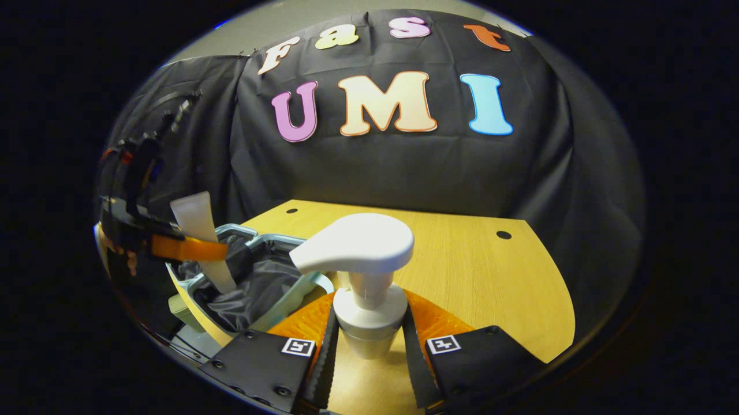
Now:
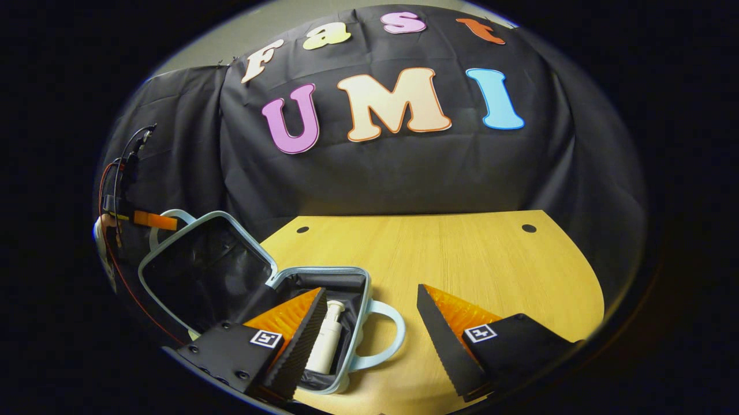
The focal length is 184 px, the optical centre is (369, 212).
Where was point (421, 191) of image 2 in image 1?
[401, 187]
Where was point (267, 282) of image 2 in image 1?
[246, 243]
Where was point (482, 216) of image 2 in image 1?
[460, 217]
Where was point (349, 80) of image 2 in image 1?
[348, 80]
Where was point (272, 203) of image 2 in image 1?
[270, 185]
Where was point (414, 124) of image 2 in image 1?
[401, 123]
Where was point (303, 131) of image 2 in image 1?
[303, 123]
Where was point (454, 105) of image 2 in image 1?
[443, 108]
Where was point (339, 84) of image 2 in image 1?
[340, 83]
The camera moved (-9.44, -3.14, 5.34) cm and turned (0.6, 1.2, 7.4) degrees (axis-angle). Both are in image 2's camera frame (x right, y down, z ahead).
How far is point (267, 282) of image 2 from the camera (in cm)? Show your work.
Same point in image 1: (246, 243)
Lens distortion: too large to triangulate
Depth by eye ≈ 34.4 cm
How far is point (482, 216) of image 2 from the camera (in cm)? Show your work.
Same point in image 1: (460, 217)
Lens distortion: too large to triangulate
Depth by eye ≈ 61.0 cm
